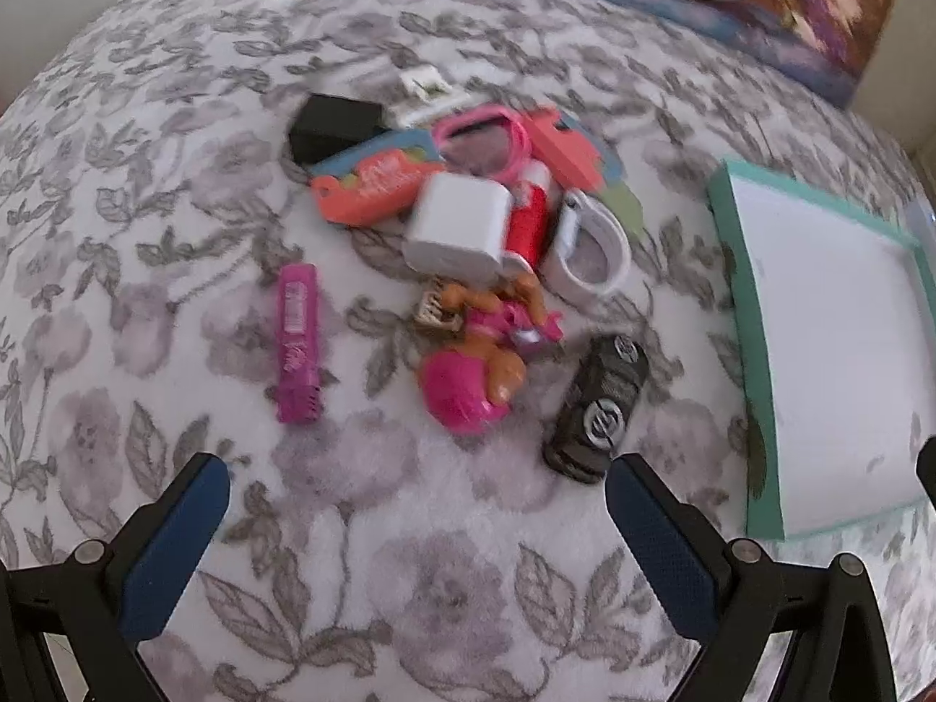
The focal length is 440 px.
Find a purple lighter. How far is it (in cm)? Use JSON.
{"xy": [299, 388], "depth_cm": 19.6}
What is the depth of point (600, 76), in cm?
29.2
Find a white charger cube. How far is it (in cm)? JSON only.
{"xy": [455, 235], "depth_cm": 18.8}
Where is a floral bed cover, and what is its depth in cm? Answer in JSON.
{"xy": [403, 594], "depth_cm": 16.9}
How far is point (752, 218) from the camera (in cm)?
23.7
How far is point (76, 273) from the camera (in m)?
0.240
